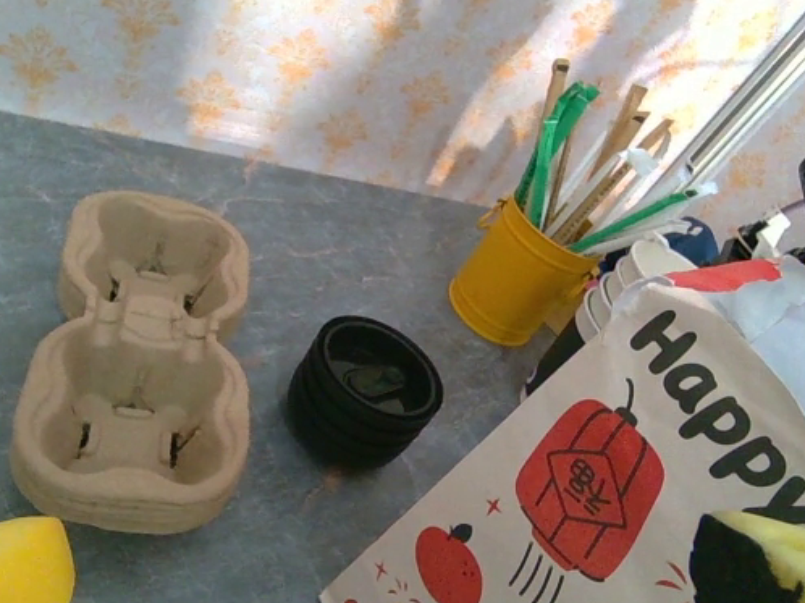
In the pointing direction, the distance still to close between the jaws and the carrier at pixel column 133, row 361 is 21.9cm.
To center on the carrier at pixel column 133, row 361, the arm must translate left.
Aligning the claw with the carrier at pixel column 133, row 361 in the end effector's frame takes 12.9cm to the left and 9.7cm down.
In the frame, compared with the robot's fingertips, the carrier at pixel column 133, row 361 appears higher.
